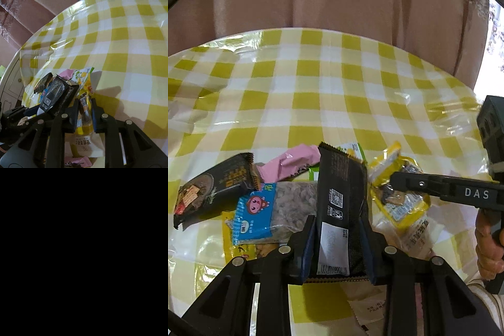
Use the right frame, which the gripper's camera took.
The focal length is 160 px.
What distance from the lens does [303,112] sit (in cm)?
28.4

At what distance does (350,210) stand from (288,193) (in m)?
0.063

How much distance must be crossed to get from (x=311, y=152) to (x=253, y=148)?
3.76 inches

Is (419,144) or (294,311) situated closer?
(294,311)

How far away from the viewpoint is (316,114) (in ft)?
0.944

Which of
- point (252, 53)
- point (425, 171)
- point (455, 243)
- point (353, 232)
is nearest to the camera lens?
point (353, 232)

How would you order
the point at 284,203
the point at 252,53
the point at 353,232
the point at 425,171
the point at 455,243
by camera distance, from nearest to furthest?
the point at 353,232 → the point at 284,203 → the point at 455,243 → the point at 425,171 → the point at 252,53

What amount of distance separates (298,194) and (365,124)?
0.208m

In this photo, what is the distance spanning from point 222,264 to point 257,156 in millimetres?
149

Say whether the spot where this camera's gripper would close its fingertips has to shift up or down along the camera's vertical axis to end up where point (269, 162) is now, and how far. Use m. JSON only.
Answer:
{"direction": "up", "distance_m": 0.049}

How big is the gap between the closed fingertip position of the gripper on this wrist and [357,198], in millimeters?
25

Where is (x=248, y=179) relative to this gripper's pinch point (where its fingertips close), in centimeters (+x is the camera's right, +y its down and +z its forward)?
(-9.0, -3.1, 1.8)

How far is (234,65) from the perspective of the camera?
0.910 feet

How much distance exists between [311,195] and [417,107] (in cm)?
37.4

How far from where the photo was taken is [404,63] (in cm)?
38.4

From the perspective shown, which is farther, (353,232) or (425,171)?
(425,171)

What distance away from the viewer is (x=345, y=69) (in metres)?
0.349

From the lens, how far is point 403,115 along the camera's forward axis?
1.138ft

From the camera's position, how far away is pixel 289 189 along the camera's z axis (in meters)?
0.151

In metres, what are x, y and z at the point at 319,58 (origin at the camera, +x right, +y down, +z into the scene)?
(-0.042, -0.279, 0.335)

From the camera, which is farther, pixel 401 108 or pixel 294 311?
pixel 401 108

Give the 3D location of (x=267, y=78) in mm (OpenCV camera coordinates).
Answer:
(-159, -209, 303)

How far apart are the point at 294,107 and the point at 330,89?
9.8 cm

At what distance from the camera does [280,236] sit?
12.1cm

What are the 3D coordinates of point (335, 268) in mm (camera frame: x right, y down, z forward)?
(0, 67, 90)

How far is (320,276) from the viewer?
0.083 m

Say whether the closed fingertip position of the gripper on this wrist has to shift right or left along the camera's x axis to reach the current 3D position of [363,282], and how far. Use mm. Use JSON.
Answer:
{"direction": "right", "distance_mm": 27}
